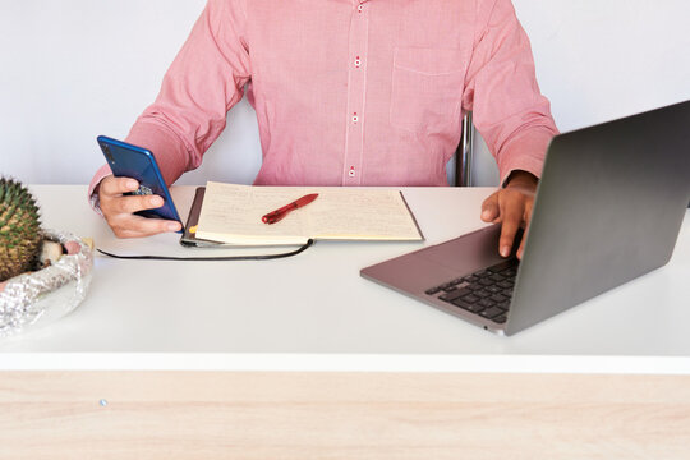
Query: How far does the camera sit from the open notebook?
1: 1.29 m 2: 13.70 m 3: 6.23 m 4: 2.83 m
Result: 1
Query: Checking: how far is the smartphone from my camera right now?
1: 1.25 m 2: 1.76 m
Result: 1
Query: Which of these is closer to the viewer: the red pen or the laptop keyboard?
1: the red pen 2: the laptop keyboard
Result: 2
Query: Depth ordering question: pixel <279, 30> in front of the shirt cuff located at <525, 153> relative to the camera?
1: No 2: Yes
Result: 1
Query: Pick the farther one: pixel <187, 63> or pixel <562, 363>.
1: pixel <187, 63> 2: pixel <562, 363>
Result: 1
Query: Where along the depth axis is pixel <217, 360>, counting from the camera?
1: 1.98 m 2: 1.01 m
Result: 2
